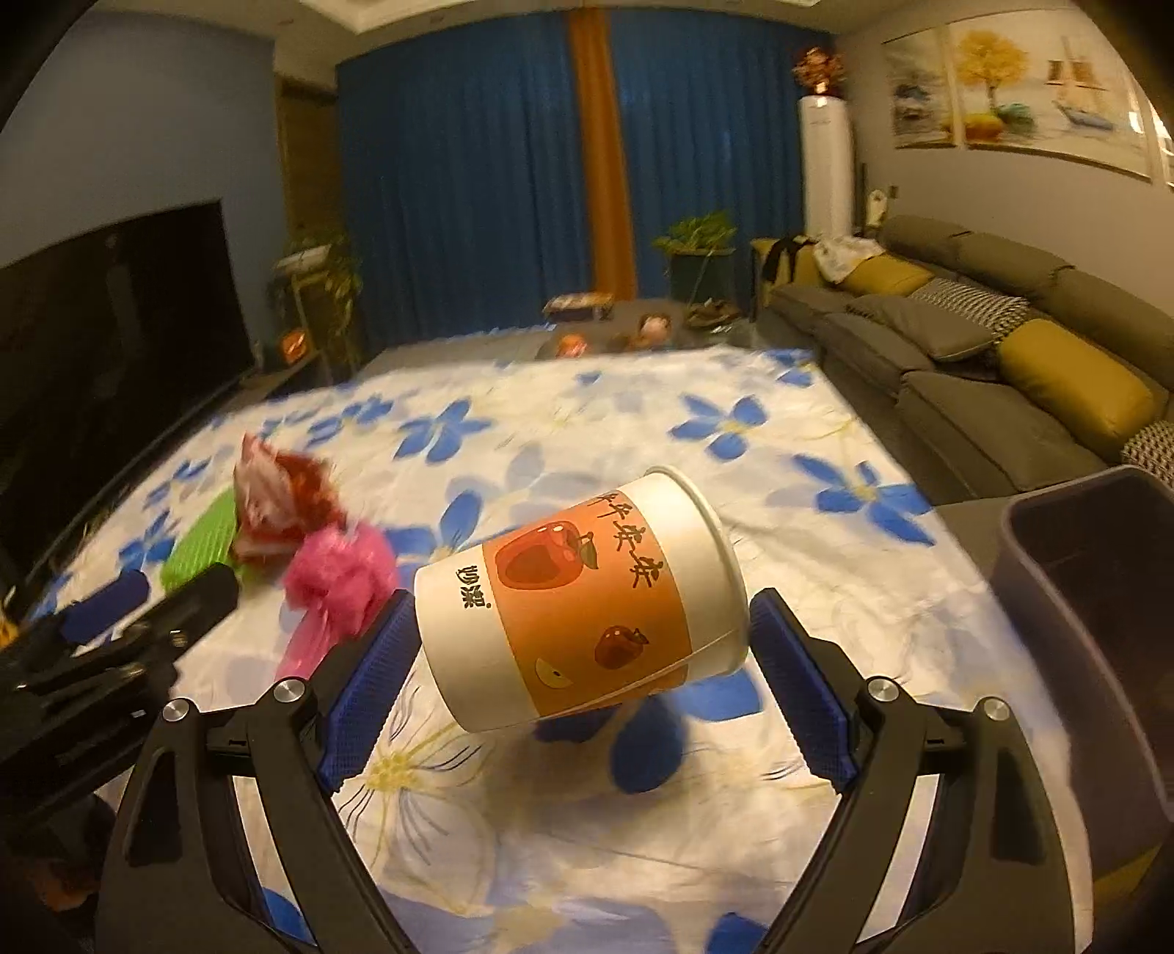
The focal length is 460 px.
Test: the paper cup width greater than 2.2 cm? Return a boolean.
true
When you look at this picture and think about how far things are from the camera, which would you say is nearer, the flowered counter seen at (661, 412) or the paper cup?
the paper cup
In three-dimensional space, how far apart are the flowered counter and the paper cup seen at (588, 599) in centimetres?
around 28.0 cm
